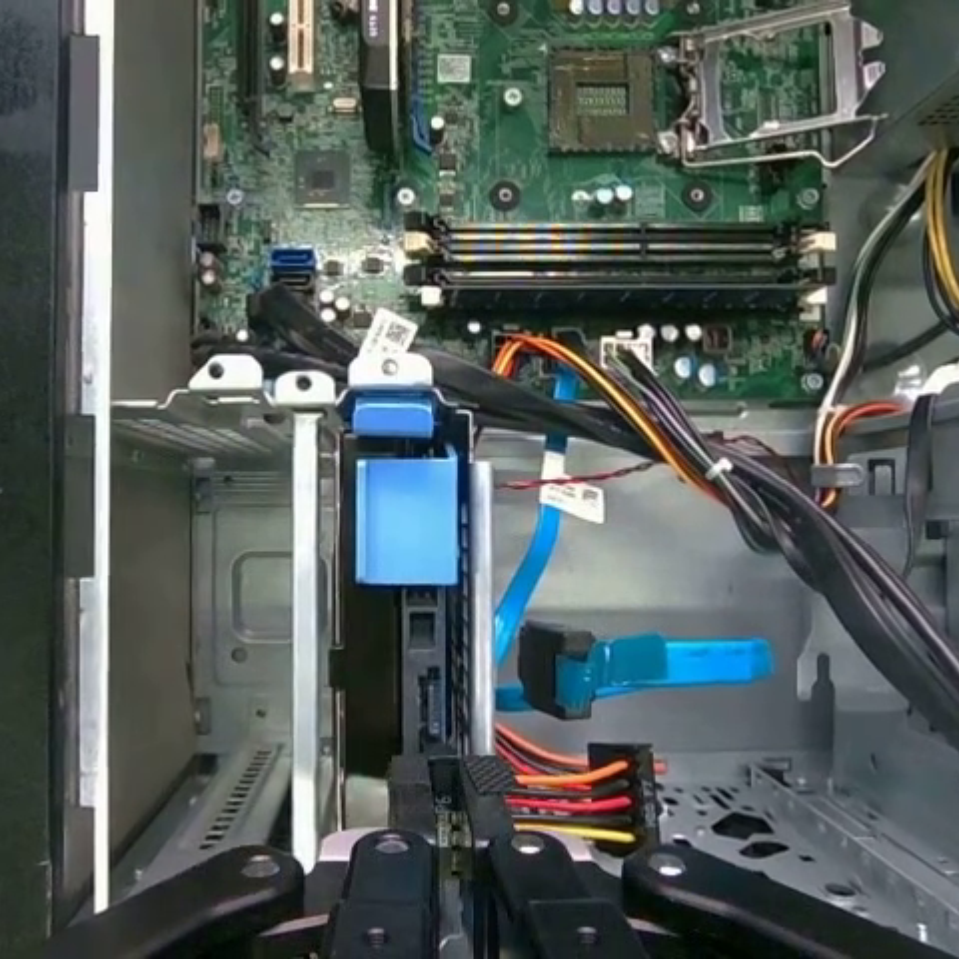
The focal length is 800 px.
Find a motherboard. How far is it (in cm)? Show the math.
Position in the image: (460, 164)
Endpoints: (200, 200), (824, 200)
Size in pixels = 824 - 200 = 624 px
Actual size ~ 24.1 cm
Distance from the camera = focal length * actual size / size in pixels = 800 * 24.1 / 624 = 30.9 cm
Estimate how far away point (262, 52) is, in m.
0.303
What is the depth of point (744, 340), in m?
0.304
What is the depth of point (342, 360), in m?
0.246
